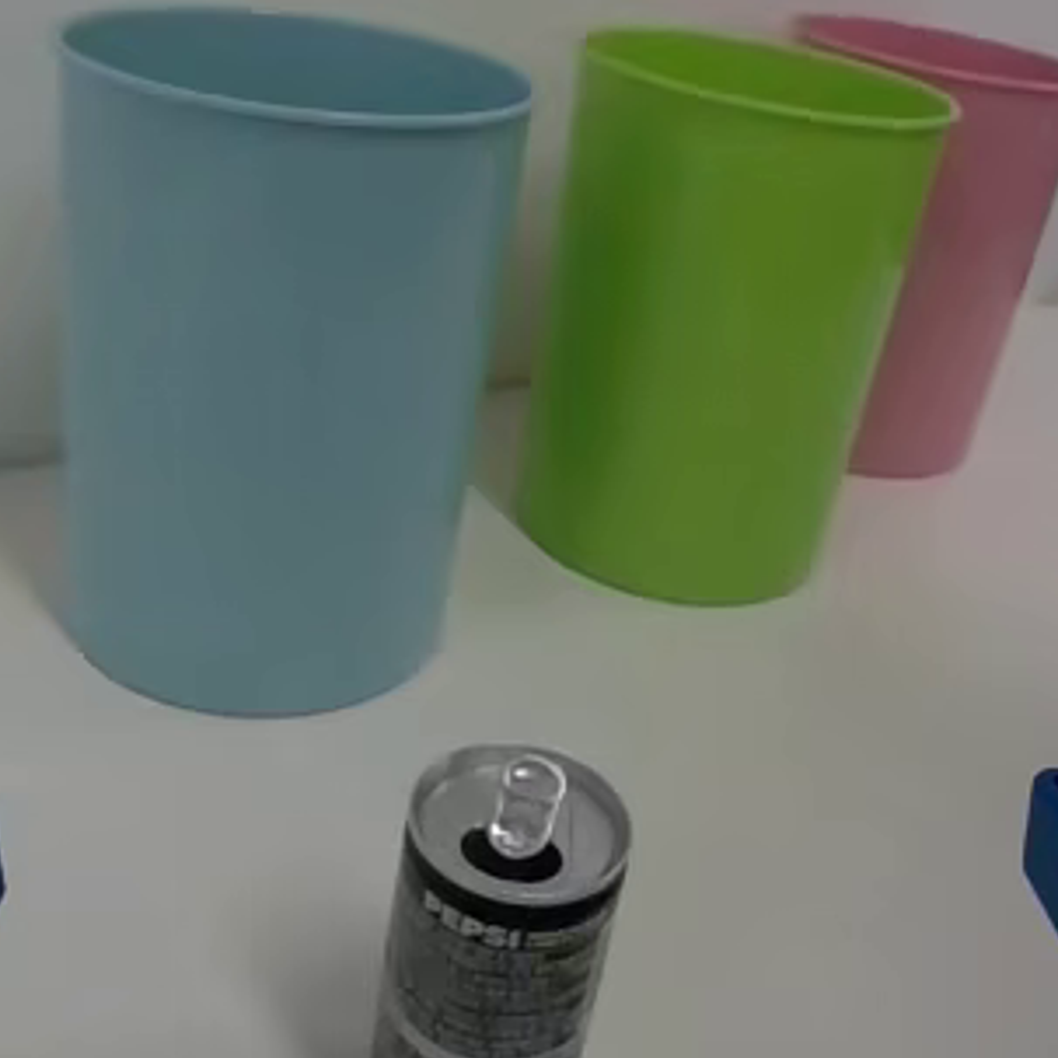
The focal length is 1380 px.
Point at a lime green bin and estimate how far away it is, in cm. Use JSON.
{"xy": [721, 302], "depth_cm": 54.5}
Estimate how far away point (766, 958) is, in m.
0.419
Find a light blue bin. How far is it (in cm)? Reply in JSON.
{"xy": [281, 347], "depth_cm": 42.6}
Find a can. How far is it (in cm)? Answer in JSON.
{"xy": [497, 1014], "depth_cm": 31.0}
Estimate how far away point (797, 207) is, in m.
0.525
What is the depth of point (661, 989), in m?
0.402
